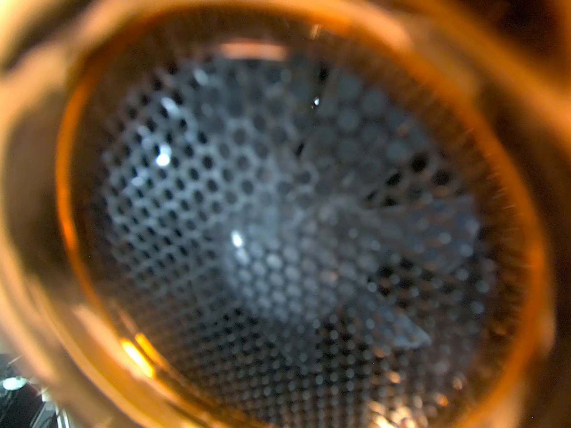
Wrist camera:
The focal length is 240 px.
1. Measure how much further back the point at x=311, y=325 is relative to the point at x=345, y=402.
Approximately 4.2 centimeters
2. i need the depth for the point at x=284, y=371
Approximately 11.5 centimeters
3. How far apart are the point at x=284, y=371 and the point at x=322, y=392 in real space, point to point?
Approximately 1.9 centimeters
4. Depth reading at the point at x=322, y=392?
Approximately 10.8 centimeters
